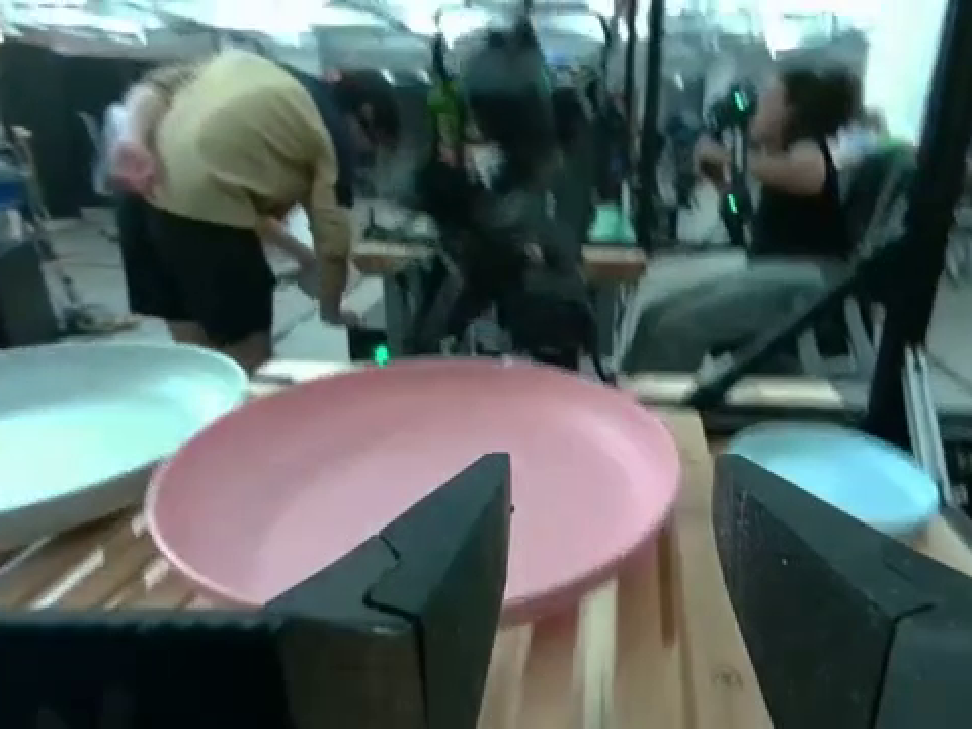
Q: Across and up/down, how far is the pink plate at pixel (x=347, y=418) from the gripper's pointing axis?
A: Move the gripper 10.2 centimetres to the left and 5.9 centimetres down.
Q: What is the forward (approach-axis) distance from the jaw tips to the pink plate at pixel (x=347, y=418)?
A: Approximately 16.0 centimetres.
